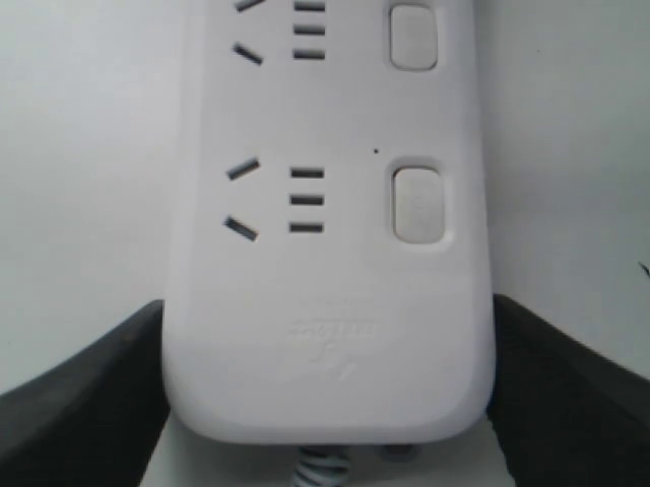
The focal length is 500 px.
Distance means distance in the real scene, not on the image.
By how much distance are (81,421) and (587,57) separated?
0.161m

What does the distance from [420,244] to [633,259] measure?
0.073 metres

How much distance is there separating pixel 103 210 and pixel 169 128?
2.9cm

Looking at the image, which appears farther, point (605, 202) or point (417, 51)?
point (605, 202)

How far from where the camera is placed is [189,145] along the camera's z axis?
11.2 centimetres

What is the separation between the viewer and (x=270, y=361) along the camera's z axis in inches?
3.99

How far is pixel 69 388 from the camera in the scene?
78mm

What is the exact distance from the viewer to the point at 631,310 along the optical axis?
13.8cm

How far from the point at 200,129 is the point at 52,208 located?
0.176 ft

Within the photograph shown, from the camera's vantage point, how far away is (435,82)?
0.118 meters

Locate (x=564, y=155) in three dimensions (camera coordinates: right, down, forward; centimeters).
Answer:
(7.0, -1.9, 14.7)

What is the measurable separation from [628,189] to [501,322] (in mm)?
69

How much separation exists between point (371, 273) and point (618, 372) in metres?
0.047

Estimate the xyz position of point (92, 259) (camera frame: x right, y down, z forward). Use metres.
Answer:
(-0.061, 0.010, 0.133)

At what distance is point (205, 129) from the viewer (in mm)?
112

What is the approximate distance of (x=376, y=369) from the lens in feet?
0.336

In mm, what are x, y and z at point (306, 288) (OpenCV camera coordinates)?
(-4, 14, 105)

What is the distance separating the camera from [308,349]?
10.2 centimetres

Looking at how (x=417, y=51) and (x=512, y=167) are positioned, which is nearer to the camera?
(x=417, y=51)

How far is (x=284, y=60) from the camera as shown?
0.382ft
